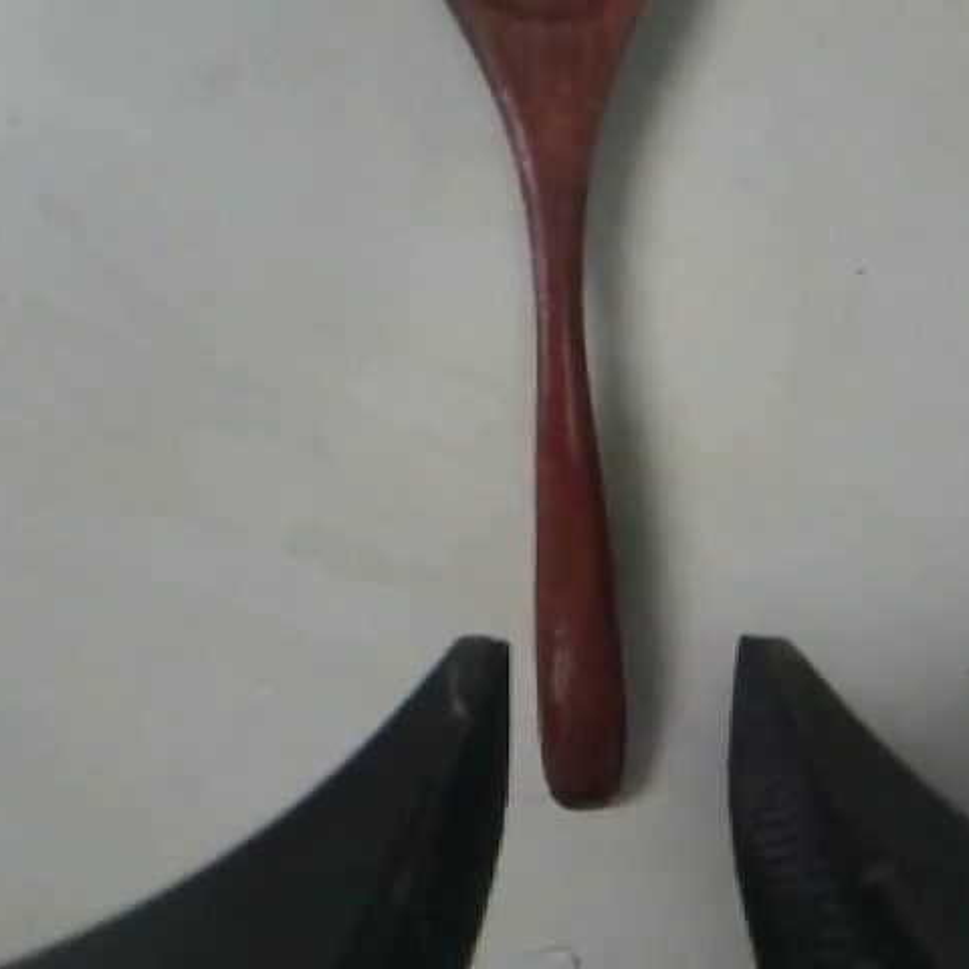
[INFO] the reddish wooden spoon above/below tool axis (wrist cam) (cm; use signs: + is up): +7.4
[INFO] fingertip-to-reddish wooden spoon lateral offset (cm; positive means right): -1.1
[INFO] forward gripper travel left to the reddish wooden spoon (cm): 5.4
